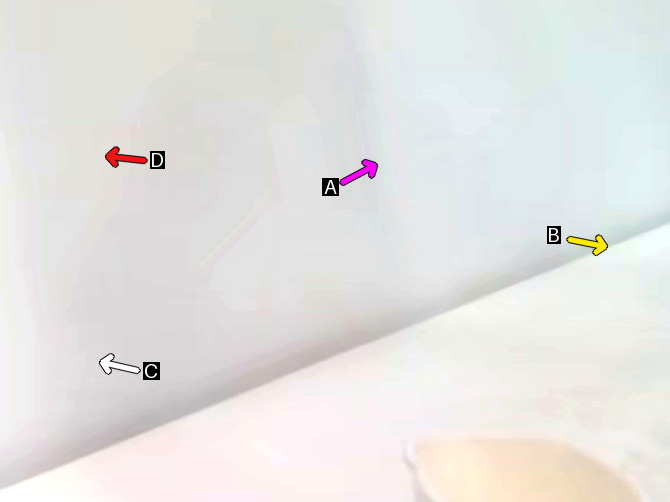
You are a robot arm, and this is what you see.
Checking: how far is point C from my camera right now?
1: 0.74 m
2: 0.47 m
2
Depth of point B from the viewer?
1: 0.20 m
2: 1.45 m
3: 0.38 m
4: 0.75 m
4
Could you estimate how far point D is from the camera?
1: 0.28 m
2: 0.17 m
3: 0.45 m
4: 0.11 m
3
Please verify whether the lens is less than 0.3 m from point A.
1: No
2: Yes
1
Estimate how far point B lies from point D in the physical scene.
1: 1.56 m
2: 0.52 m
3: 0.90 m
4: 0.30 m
2
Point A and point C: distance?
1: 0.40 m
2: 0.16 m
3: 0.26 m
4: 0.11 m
3
